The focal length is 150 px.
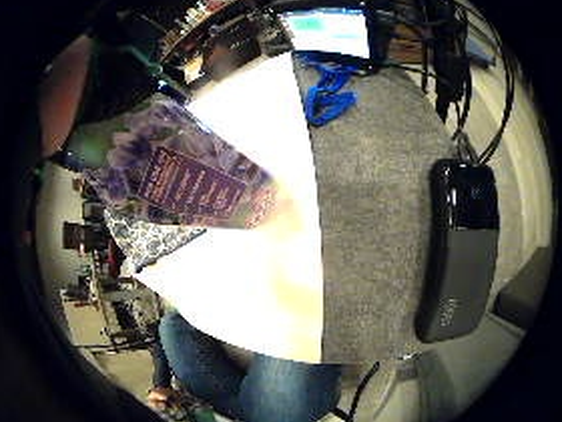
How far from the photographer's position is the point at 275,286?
140mm

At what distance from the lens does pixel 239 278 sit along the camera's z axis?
0.521ft

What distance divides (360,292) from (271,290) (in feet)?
0.27

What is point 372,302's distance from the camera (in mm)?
105

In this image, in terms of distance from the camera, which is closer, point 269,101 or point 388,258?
point 388,258

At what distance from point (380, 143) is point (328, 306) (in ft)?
0.52

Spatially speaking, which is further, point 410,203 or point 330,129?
point 330,129

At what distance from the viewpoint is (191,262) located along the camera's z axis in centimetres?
19.6

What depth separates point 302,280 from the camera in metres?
0.13

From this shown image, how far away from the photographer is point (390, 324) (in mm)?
94

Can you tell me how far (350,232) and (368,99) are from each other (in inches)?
5.49

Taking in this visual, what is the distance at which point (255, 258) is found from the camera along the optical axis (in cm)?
15.3

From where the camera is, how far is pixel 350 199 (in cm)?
12.5

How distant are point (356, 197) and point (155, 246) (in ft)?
1.01

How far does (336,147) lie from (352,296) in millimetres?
138

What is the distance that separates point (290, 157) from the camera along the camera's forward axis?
0.488 feet

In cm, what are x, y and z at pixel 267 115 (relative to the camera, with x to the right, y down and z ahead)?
(-1.6, -11.8, 16.7)

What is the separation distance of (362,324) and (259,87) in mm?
311

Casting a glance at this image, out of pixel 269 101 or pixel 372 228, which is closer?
pixel 372 228

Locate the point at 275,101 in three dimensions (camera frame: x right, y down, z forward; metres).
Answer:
(-0.006, -0.138, 0.163)

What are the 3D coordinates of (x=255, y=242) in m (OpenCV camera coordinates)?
(-0.026, 0.032, 0.155)
